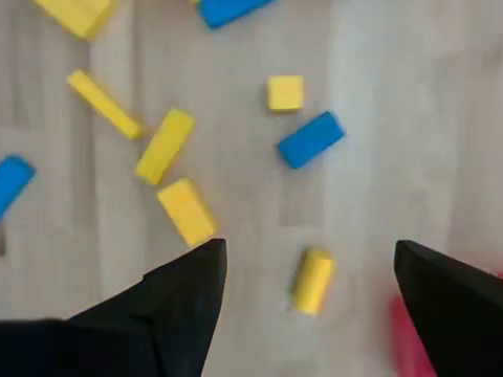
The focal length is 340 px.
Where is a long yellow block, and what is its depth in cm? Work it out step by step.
Location: (169, 139)
Opposite edges: (145, 178), (185, 112)
Span in pixels = √((185 - 145)² + (178 - 112)²) = 77 px
Actual span ≈ 7.6 cm
Distance = focal length · actual span / span in pixels = 340 · 7.6 / 77 = 33.6 cm
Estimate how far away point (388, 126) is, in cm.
35.6
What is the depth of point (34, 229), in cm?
34.6
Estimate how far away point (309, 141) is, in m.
0.325
